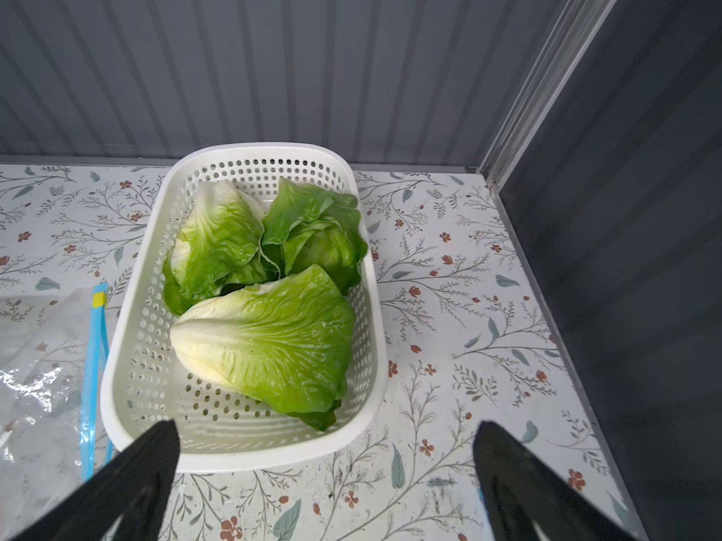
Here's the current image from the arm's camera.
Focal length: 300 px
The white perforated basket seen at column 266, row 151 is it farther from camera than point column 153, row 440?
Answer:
Yes.
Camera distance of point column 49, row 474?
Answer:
25.6 centimeters.
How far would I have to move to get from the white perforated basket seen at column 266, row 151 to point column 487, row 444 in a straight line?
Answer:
40.1 centimeters.
